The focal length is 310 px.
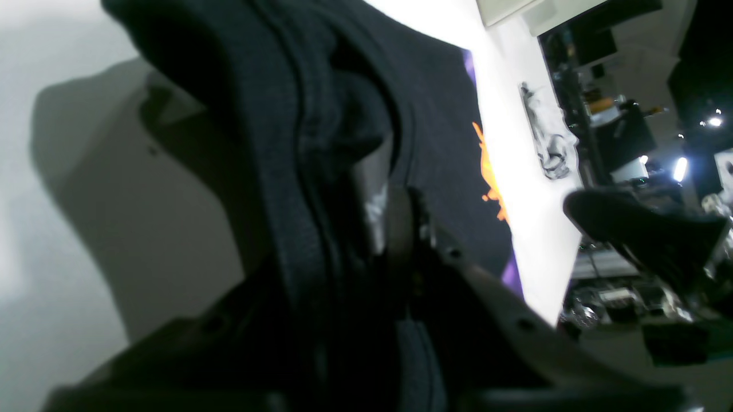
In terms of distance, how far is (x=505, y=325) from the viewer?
0.190ft

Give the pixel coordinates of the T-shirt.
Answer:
[320, 114]

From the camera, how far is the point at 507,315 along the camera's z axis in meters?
0.06

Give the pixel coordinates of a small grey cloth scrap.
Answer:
[547,137]

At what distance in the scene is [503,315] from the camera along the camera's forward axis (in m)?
0.06
